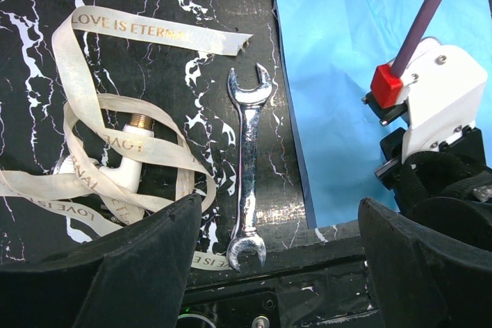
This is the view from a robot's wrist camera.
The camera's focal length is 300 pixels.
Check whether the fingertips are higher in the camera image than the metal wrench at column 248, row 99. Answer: no
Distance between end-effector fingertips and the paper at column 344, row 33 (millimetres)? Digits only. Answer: 264
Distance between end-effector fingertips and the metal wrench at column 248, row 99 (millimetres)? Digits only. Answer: 194
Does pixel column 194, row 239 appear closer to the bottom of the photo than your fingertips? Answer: yes
